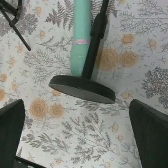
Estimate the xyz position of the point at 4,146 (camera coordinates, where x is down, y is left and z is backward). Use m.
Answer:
(0.037, 0.047, -0.107)

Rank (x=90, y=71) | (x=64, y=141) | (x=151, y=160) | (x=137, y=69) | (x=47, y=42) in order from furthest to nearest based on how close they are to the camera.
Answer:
1. (x=47, y=42)
2. (x=64, y=141)
3. (x=137, y=69)
4. (x=90, y=71)
5. (x=151, y=160)

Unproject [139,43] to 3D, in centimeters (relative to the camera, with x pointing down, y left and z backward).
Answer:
(-7.6, -10.2, -34.0)

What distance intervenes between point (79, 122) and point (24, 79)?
0.502 ft

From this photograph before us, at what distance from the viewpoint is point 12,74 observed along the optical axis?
16.03 inches

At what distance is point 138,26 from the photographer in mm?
343

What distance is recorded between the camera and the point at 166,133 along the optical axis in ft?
0.29

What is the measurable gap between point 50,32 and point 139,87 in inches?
8.52

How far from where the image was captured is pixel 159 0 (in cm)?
33.7

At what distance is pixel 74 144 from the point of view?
0.35 m

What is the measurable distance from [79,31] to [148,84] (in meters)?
0.16

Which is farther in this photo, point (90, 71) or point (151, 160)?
point (90, 71)

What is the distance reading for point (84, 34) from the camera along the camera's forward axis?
13.10 inches

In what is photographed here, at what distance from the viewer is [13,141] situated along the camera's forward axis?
123 mm

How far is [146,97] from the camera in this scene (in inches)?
12.87

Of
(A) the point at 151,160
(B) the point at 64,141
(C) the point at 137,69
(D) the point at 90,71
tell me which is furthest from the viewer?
(B) the point at 64,141

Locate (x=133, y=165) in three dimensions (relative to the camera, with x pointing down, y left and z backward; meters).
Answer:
(0.141, -0.085, -0.322)

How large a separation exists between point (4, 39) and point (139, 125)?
15.54 inches

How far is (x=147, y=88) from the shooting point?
32.8 cm

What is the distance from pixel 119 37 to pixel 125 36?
1.2 centimetres

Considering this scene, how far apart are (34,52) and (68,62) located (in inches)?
3.34

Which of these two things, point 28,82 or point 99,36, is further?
point 28,82

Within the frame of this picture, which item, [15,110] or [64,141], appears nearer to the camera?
[15,110]
